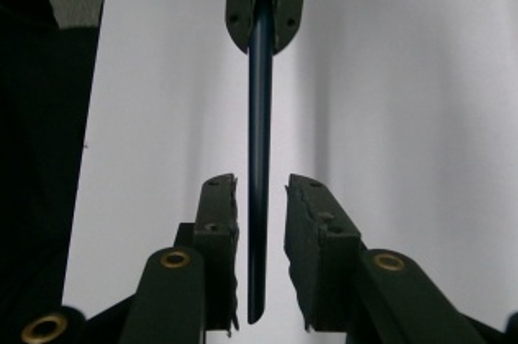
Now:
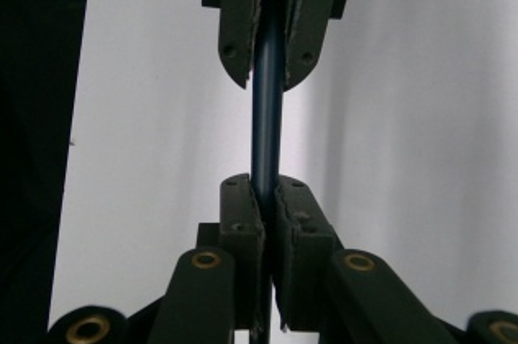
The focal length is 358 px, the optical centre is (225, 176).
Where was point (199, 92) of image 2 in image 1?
[201, 94]
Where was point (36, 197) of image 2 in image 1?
[47, 216]
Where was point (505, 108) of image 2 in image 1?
[469, 91]
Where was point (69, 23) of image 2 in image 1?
[80, 59]
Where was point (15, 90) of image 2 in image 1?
[30, 118]
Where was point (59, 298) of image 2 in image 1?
[75, 287]
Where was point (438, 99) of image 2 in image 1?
[410, 86]
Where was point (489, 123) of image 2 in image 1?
[457, 104]
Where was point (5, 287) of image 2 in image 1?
[14, 307]
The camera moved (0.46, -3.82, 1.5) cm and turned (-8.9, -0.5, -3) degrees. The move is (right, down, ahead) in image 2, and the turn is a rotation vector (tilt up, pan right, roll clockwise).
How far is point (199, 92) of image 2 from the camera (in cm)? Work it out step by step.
Match in image 1: (201, 94)
Lens distortion: small
Without the rotation = (201, 94) rotated by (8.9, 0.5, 3) degrees = (209, 32)
Shift in y = 32 − 92 = -60 px
Pixels from centre = 32 − 176 = -144 px
Depth = (focal length × move down − pixels from centre × move ahead) / shift = (358 × (-3.82) − (-144) × 1.5) / (-60) = (-1367.56 − (-216)) / (-60) = -1151.56 / (-60) = 19.2 cm
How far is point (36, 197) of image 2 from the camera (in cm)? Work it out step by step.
Match in image 1: (47, 216)
Lens distortion: small
Without the rotation = (47, 216) rotated by (8.9, 0.5, 3) degrees = (51, 151)
Shift in y = 151 − 197 = -46 px
Pixels from centre = 151 − 176 = -25 px
Depth = (focal length × move down − pixels from centre × move ahead) / shift = (358 × (-3.82) − (-25) × 1.5) / (-46) = (-1367.56 − (-37.5)) / (-46) = -1330.06 / (-46) = 28.9 cm
